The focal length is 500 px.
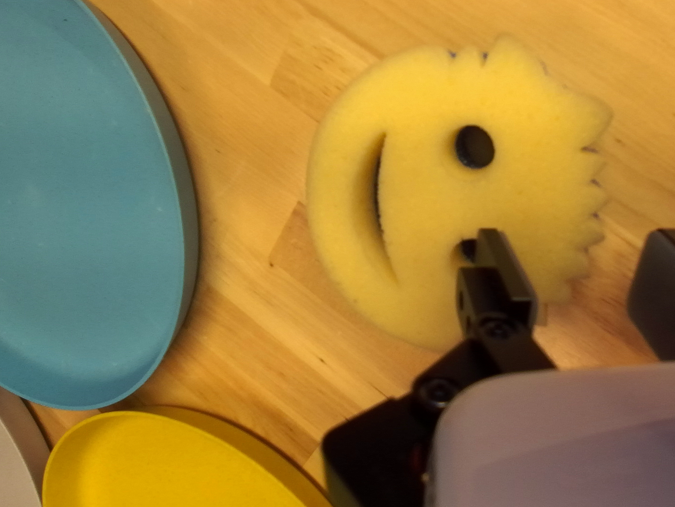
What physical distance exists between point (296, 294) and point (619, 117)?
15.5cm

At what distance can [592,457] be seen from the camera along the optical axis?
0.207 feet

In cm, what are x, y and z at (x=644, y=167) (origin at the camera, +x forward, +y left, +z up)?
(16.7, -10.6, 3.0)

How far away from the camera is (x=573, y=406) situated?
70 millimetres

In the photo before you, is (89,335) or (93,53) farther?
(89,335)

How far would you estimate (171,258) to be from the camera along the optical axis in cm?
27.0

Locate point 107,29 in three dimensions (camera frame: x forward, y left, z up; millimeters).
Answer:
(235, 102, 100)

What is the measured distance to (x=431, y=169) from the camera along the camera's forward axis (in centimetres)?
17.3

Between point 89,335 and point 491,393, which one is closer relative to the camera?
point 491,393

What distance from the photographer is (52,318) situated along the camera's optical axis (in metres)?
0.327

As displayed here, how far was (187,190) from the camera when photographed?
9.57 inches

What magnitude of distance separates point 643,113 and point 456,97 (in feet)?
0.210

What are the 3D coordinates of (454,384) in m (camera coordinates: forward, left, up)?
(0.101, -0.024, -0.027)

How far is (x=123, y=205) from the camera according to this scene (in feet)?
0.902

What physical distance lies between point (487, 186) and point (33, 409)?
0.360m

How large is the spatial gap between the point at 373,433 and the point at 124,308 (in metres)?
0.240

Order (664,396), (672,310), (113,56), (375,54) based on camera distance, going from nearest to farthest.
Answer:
(664,396), (672,310), (375,54), (113,56)

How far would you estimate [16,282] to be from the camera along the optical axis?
1.094 feet

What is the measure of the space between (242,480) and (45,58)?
251mm

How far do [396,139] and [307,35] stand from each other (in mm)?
68

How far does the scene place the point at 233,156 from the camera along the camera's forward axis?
0.787ft

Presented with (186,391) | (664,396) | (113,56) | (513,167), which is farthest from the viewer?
(186,391)

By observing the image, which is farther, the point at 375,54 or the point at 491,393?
the point at 375,54
